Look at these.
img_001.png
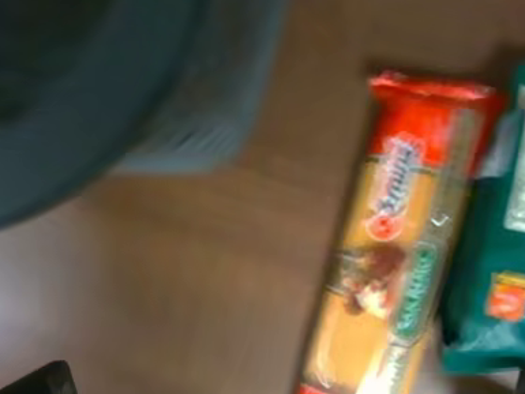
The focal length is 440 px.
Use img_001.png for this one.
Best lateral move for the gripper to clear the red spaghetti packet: left.
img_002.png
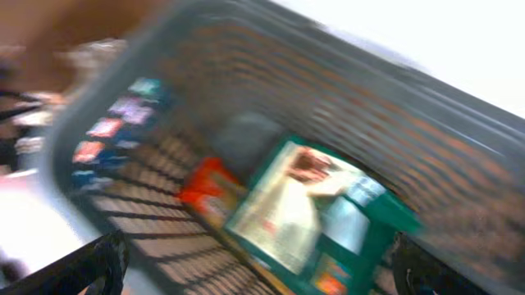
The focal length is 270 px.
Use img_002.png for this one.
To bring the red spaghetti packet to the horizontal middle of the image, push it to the right.
